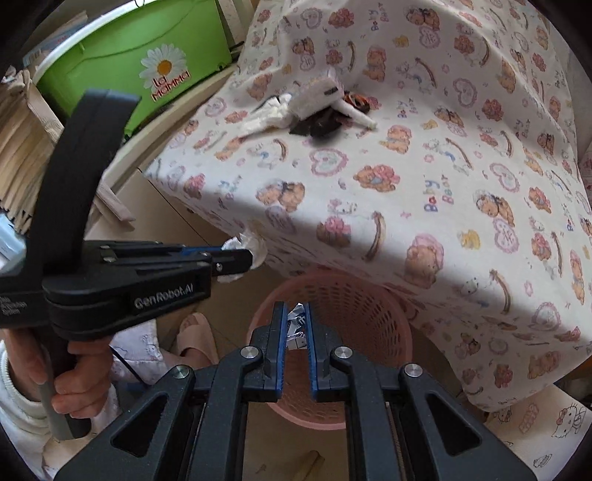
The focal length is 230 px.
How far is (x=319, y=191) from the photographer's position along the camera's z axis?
158 millimetres

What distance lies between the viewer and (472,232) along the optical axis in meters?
0.115

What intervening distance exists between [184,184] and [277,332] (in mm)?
185

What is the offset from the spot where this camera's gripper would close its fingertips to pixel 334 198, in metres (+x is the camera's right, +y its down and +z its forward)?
(0.026, -0.071, 0.022)

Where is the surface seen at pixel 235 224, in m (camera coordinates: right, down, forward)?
(-0.058, -0.024, 0.214)

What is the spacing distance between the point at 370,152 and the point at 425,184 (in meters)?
0.055

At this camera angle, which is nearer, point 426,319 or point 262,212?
point 262,212

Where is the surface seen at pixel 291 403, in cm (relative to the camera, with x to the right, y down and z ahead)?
(-0.6, 23.9, 29.4)

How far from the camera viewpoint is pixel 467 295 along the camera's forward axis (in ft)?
0.346

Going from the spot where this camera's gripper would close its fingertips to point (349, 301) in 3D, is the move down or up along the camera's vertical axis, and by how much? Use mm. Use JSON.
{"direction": "down", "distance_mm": 60}

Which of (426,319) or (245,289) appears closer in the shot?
(426,319)

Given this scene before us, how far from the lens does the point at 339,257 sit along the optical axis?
0.152 meters

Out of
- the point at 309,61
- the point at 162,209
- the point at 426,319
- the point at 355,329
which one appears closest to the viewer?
the point at 309,61

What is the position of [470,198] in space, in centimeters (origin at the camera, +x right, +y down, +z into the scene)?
(12.8, -3.7, 12.7)

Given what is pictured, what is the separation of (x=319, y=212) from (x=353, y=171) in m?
0.047

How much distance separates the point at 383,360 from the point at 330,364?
35.9 centimetres

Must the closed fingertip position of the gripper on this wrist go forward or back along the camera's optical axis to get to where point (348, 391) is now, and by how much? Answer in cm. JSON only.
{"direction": "back", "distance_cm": 6.5}

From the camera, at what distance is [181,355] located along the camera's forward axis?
18.38 inches

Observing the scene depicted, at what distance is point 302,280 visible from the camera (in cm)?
35.5

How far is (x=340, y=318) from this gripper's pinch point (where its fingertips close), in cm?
39.3

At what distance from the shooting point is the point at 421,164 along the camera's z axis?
152 mm

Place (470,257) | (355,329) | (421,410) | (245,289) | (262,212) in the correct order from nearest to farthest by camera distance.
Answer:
(421,410), (470,257), (262,212), (355,329), (245,289)

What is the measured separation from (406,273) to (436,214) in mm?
46

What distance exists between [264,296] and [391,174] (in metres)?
0.496

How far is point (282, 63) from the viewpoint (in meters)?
0.233

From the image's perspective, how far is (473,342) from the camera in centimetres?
21.0
